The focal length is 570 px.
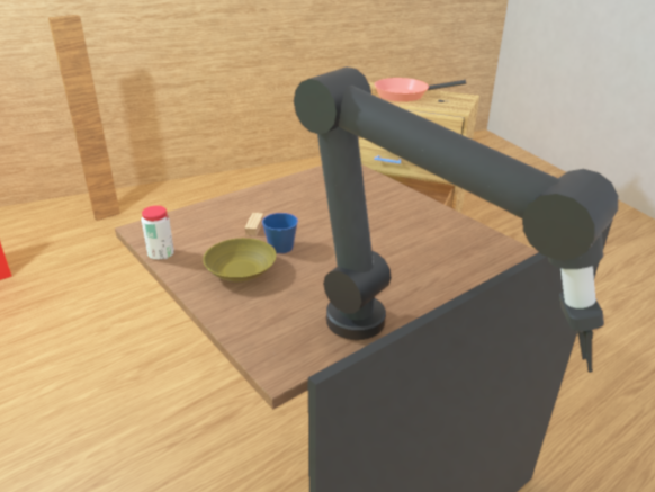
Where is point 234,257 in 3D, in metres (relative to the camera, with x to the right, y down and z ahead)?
(-0.233, 0.028, 1.437)

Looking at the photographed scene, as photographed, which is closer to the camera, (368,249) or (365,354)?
(365,354)

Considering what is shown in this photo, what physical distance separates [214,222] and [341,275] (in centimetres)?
60.3

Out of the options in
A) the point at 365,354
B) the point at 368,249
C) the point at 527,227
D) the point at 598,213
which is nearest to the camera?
the point at 598,213

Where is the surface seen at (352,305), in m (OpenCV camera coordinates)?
(0.051, 0.119, 1.141)

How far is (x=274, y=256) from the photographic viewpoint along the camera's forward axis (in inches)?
54.62

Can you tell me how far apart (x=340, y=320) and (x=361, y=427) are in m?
0.250

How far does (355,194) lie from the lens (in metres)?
1.069

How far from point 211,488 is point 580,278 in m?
1.377

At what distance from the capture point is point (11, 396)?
2071 mm

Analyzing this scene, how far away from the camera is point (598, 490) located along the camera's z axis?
1774 mm

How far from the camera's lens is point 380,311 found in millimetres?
1215

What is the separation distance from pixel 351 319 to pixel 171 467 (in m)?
1.006

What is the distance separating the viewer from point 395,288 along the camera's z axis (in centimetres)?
134.5

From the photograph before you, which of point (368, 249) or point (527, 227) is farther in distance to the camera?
point (368, 249)

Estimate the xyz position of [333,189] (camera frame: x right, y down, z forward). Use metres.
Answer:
(0.012, -0.105, 1.066)

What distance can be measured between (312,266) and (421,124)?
601 mm

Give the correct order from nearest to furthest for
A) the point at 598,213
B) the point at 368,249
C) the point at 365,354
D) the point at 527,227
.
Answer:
the point at 598,213
the point at 527,227
the point at 365,354
the point at 368,249

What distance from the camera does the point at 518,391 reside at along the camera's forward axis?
1.403m

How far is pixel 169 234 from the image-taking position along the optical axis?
1419 millimetres

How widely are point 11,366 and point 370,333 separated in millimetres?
1683

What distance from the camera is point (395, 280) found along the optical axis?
137.2 cm

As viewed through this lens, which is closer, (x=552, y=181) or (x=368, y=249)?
(x=552, y=181)
